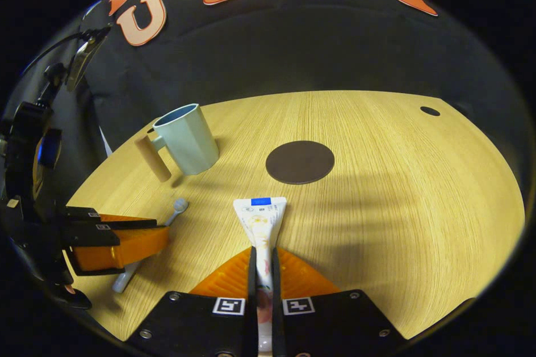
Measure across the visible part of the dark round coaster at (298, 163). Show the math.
Real size ≈ 8.8 cm
Edges: (266, 162), (334, 162)
Apparent size = 334 - 266 = 68 px
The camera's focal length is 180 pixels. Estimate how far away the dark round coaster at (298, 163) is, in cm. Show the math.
Distance from the camera = focal length * real size / apparent size = 180 * 8.8 / 68 = 23.3 cm
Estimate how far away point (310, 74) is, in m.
0.392
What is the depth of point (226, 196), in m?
0.209
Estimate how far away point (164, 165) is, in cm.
21.5
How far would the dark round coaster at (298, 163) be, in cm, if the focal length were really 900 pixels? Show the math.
Distance from the camera = focal length * real size / apparent size = 900 * 8.8 / 68 = 116.5 cm
